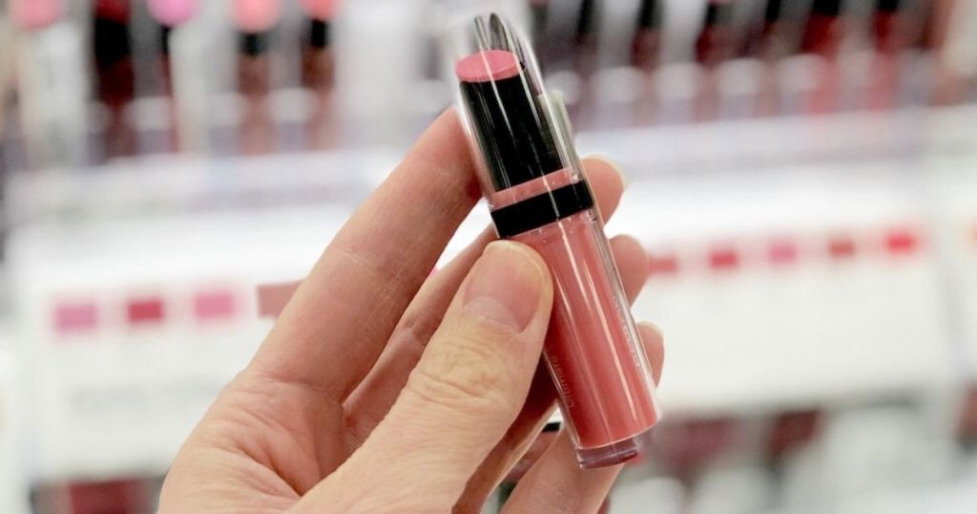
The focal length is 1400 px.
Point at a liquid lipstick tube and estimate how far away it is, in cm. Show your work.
Position in the image: (563, 241)
Edge pixels: (481, 17), (629, 457)
Span in pixels = sqrt((629 - 481)^2 + (457 - 17)^2) = 464 px
True span: about 8.9 cm
Distance from the camera = focal length * true span / span in pixels = 1400 * 8.9 / 464 = 26.9 cm
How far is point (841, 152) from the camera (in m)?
0.358
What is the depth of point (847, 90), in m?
0.376
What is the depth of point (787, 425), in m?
0.371
